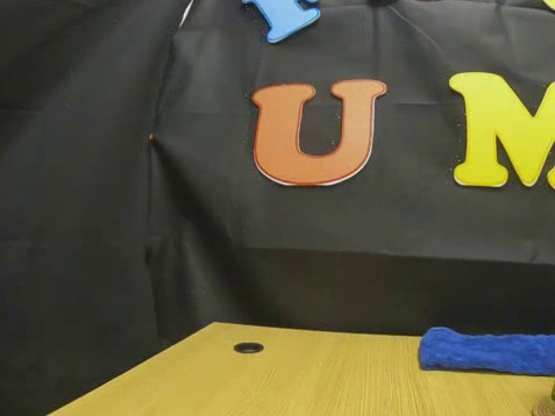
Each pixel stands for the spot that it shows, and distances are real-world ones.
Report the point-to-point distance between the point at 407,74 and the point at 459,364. roughly 27.5 inches
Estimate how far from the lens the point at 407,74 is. roughly 30.6 inches
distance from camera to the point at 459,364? roughly 18.5 inches
